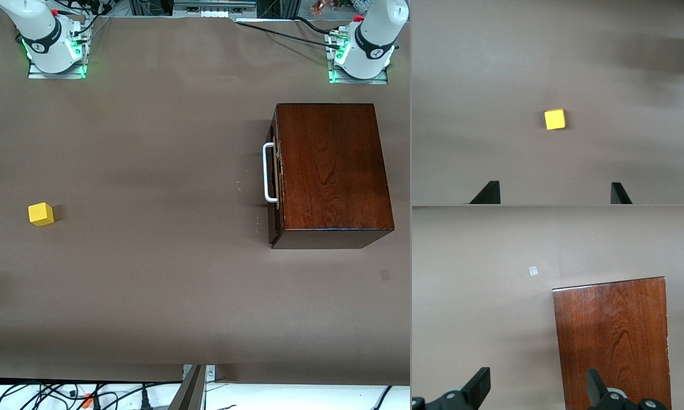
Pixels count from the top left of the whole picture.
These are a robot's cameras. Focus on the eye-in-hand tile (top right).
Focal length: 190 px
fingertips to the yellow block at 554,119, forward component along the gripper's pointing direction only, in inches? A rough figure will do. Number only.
14
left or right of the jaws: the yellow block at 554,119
left
